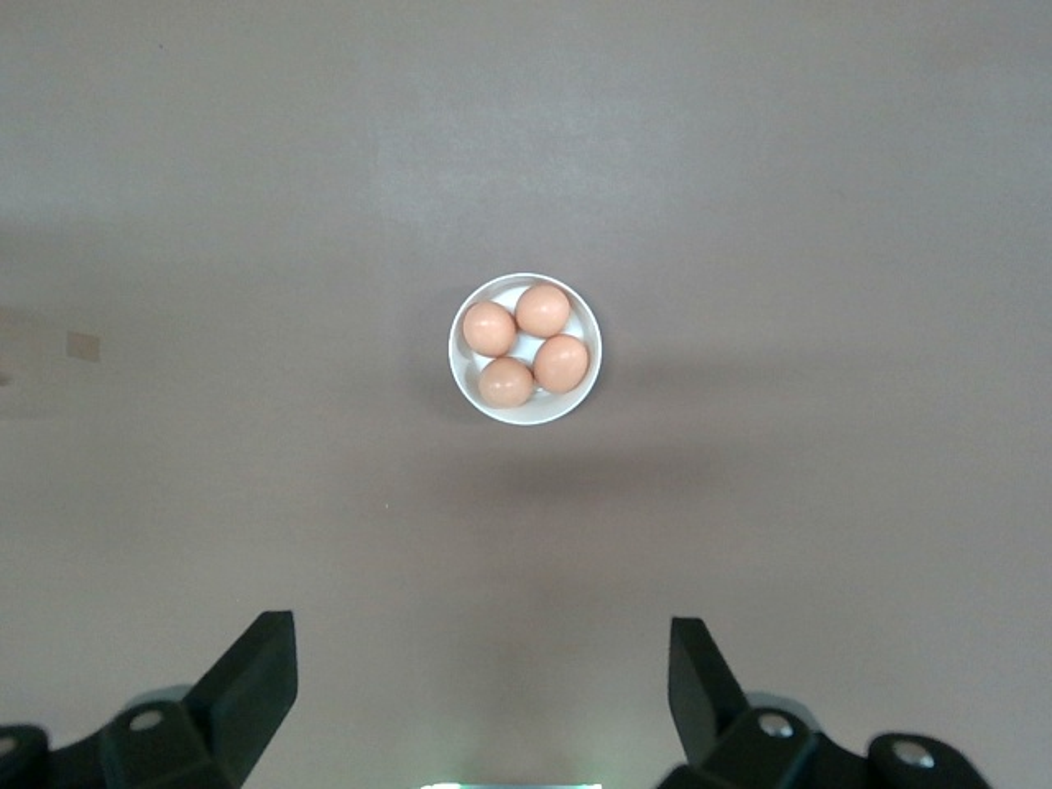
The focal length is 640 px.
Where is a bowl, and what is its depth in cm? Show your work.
Location: (546, 406)
Opposite edges: (449, 349), (600, 349)
Size in pixels = 600 − 449 = 151 px
Actual size ≈ 11.9 cm
Distance from the camera = focal length × actual size ÷ size in pixels = 640 × 11.9 ÷ 151 = 50.4 cm
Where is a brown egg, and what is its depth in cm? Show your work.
Location: (561, 362)
Opposite edges: (547, 390), (574, 337)
Size in pixels = √((574 − 547)² + (390 − 337)²) = 59 px
Actual size ≈ 4.6 cm
Distance from the camera = focal length × actual size ÷ size in pixels = 640 × 4.6 ÷ 59 = 49.9 cm
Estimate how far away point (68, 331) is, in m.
0.556
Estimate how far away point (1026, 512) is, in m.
0.546
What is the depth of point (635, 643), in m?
0.595
